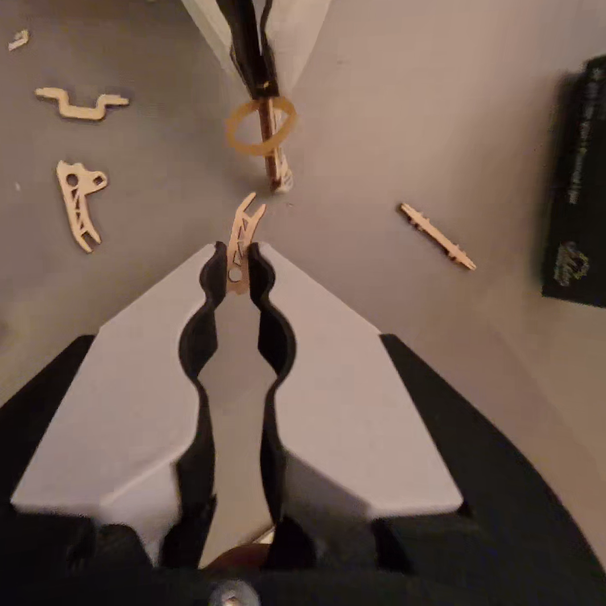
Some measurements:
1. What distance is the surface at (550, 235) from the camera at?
Looks like 211 millimeters.
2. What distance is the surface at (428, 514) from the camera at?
Looks like 67 millimeters.
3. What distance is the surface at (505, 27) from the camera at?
Looks like 192 millimeters.
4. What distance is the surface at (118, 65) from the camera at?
Looks like 162 millimeters.
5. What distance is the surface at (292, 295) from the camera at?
Looks like 107 millimeters.
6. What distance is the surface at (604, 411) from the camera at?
Looks like 235 millimeters.
